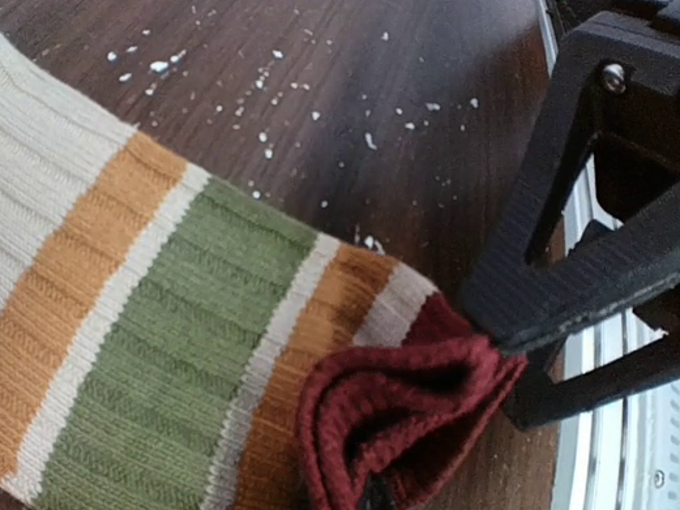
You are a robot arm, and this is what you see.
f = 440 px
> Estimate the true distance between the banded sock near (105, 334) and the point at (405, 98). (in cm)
14.1 cm.
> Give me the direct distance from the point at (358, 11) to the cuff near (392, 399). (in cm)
17.3 cm.
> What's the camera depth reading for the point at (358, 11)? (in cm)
18.2 cm.
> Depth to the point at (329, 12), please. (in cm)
17.0 cm.
